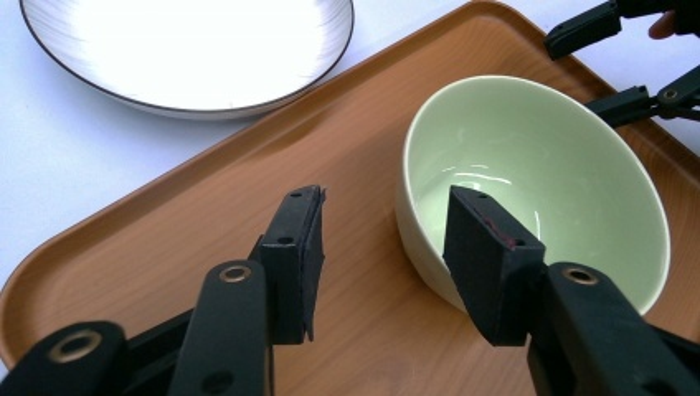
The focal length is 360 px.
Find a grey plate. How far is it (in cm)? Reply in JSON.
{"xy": [202, 60], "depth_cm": 22.0}
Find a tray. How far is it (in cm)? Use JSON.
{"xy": [118, 271], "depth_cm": 16.4}
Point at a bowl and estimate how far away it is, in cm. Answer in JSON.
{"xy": [506, 139], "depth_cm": 19.9}
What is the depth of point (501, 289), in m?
0.07
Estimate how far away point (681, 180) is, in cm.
26.1
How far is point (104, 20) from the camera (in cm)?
21.4
